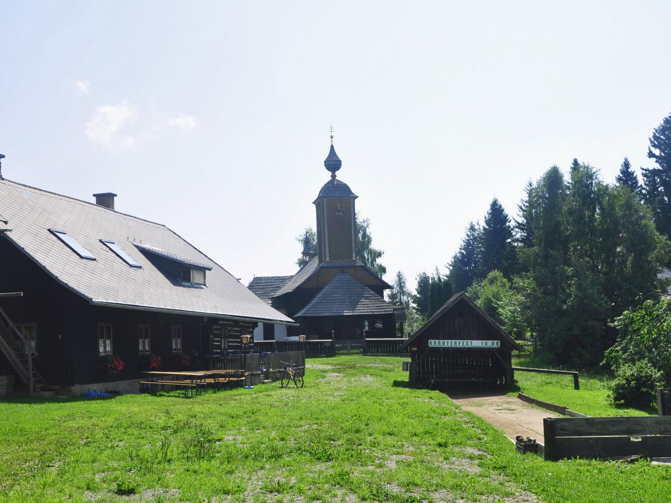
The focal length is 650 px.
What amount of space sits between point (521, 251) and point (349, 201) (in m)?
16.2

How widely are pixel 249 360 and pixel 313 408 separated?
7.41m

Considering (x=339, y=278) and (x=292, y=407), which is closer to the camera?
(x=292, y=407)

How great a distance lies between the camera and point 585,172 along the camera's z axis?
41.2 m

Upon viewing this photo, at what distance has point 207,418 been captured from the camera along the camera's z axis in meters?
14.5

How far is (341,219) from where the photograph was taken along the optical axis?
5433cm

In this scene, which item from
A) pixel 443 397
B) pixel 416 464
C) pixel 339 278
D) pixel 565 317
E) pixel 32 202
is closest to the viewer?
pixel 416 464

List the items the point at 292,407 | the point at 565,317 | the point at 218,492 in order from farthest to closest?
1. the point at 565,317
2. the point at 292,407
3. the point at 218,492

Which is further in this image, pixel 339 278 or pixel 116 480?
pixel 339 278

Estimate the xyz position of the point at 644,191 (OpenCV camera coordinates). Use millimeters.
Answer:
(30218, -5880, 64394)

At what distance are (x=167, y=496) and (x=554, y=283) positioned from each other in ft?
115

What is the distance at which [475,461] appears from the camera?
10.3 m

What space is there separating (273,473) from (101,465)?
259 cm

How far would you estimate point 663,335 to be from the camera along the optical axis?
1765cm

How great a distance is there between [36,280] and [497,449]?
15113mm

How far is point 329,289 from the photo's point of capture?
4787 cm

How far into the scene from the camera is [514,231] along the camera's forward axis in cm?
7877

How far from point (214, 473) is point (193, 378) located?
1332 cm

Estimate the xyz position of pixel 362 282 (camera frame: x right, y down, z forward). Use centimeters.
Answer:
(218, 255, 5388)

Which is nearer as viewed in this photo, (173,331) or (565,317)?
(173,331)

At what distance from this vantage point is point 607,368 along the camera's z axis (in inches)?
1415

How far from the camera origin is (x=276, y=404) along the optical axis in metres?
17.0

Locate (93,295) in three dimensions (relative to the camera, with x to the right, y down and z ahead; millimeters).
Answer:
(-6996, 1260, 18773)
